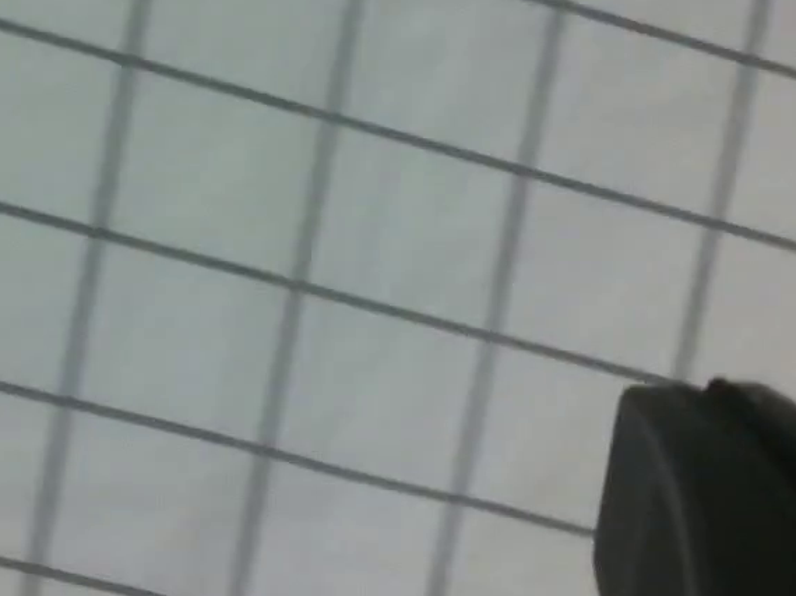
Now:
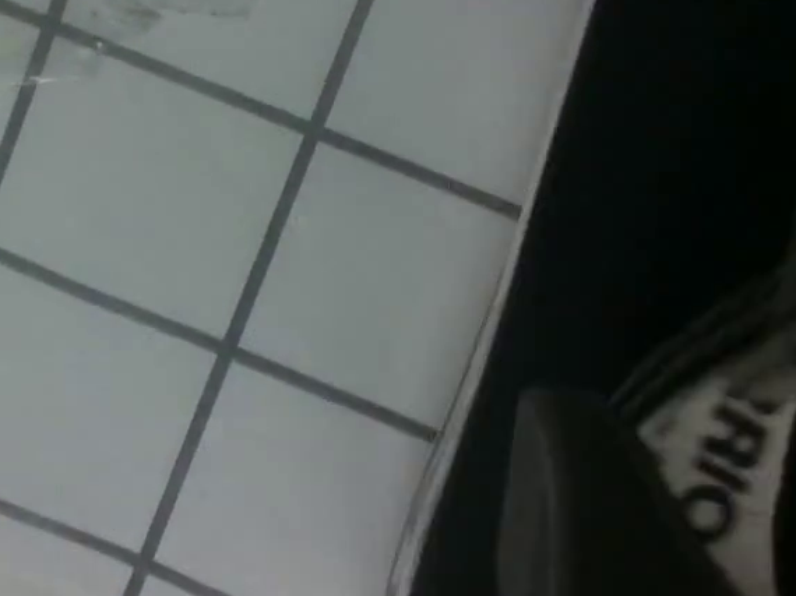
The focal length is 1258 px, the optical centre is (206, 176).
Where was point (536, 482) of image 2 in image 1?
on the gripper
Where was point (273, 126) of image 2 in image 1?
out of view
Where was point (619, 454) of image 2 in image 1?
on the gripper
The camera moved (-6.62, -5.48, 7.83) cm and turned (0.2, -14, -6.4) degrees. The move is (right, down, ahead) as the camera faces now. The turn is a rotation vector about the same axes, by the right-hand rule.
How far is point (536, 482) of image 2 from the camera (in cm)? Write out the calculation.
Match in image 1: it moves with the camera, so can't triangulate
Depth ≈ 10.3 cm
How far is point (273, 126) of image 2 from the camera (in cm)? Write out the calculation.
Match in image 1: out of view, so can't triangulate
Depth ≈ 21.2 cm
